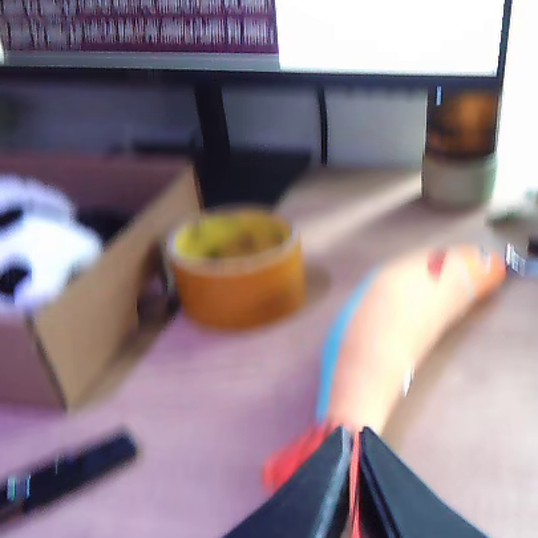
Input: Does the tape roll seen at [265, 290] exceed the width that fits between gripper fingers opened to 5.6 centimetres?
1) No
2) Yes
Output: 2
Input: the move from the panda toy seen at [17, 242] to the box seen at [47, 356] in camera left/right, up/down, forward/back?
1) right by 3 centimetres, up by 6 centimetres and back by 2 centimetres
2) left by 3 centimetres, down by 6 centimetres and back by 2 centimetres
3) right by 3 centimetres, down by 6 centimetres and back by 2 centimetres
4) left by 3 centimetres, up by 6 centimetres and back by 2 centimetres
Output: 3
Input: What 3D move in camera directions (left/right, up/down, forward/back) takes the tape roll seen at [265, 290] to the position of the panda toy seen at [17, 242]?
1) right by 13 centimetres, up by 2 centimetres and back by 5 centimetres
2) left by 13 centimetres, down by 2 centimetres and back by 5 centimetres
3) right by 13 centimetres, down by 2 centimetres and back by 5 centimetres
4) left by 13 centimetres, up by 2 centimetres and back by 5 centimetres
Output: 4
